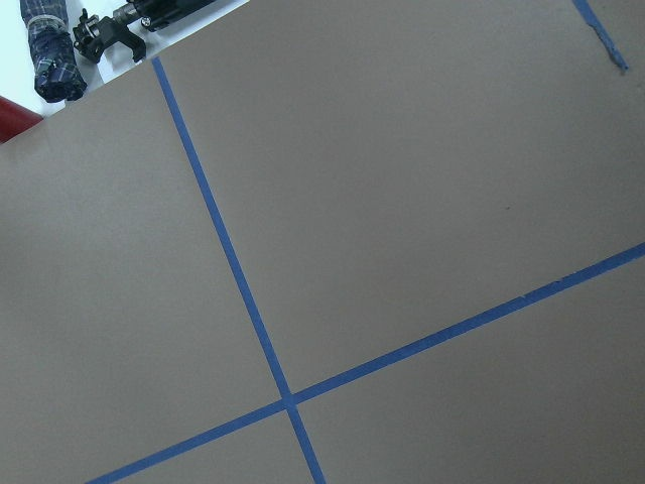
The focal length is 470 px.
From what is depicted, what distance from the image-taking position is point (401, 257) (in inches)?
17.29

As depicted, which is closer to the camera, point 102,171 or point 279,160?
point 279,160

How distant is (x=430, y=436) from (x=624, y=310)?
7.74 inches

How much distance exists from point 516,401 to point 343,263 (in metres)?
0.19

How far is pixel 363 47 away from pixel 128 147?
0.28 m

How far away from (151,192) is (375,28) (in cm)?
28.8

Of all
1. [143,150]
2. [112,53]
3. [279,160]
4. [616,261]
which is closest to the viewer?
[616,261]

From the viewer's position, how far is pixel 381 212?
1.470ft

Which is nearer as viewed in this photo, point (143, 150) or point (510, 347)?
point (510, 347)

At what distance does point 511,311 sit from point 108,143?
454 mm

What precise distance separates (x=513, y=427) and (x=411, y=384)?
91mm

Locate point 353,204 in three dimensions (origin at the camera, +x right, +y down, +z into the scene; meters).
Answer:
(0.029, -0.039, 0.455)

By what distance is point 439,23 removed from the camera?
45.7 centimetres

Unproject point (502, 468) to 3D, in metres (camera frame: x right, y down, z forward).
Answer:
(0.153, 0.191, 0.400)

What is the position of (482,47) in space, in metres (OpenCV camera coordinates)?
(0.151, -0.187, 0.446)

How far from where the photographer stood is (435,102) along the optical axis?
44.9cm

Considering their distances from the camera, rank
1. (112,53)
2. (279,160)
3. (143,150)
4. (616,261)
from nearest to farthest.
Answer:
(616,261), (279,160), (143,150), (112,53)

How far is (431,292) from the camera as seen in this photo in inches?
16.91

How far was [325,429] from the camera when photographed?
0.44 meters

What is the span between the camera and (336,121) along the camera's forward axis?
46.9 centimetres

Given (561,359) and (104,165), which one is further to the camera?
(104,165)

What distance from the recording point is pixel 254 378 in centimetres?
45.6

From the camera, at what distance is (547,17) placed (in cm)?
43.5
